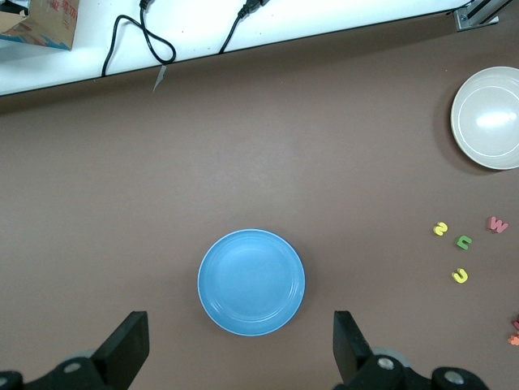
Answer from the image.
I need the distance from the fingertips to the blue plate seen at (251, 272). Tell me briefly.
I estimate 44.1 cm.

